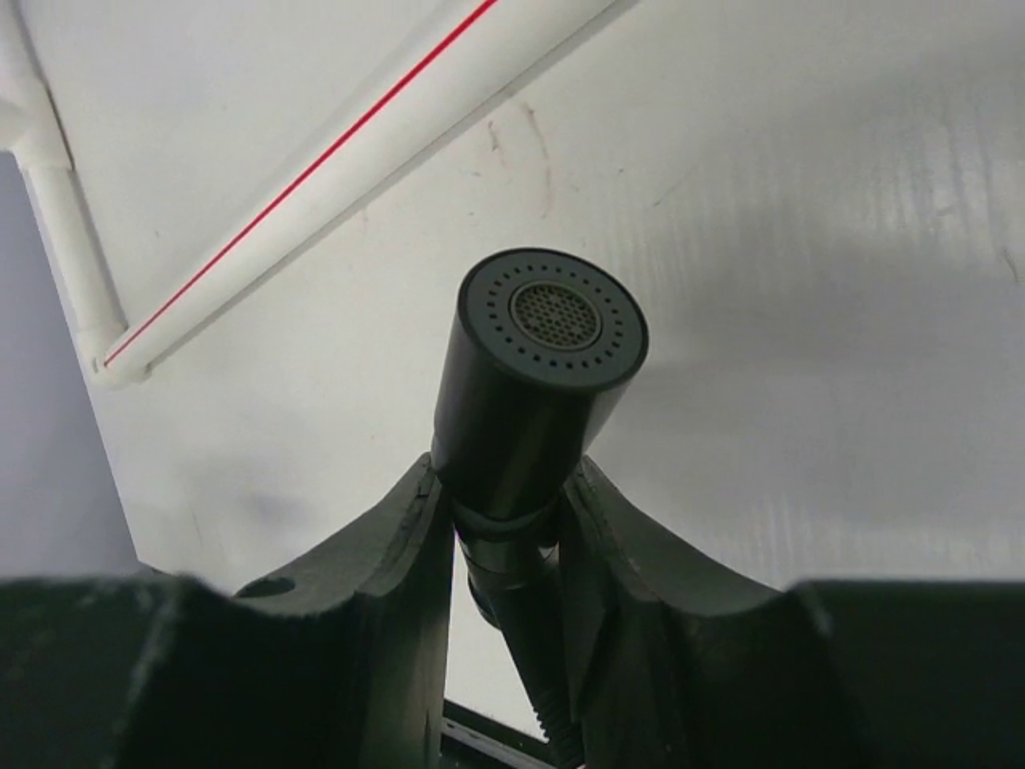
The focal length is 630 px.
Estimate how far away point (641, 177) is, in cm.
16.8
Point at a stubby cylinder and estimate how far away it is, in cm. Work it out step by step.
Position in the image: (550, 335)
Edge pixels: (450, 336), (598, 430)
Size in pixels = √((598 - 450)² + (430 - 336)²) = 175 px
Physical size ≈ 2.6 cm
Depth = focal length × physical size / size in pixels = 630 × 2.6 / 175 = 9.4 cm
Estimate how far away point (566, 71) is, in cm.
17.5
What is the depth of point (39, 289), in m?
0.626
